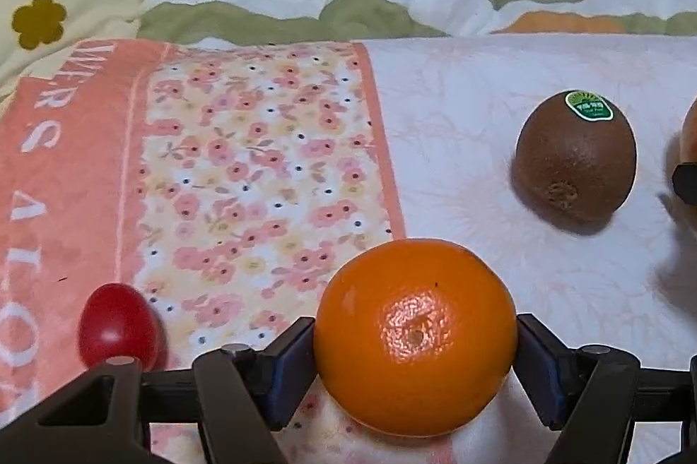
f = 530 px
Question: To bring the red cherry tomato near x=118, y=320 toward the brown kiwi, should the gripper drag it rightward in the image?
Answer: yes

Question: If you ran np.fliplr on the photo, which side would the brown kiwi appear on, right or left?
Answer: left

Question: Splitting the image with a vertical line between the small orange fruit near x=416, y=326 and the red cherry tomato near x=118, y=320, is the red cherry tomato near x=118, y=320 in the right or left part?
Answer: left

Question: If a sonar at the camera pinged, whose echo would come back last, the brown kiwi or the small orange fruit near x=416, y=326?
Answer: the brown kiwi

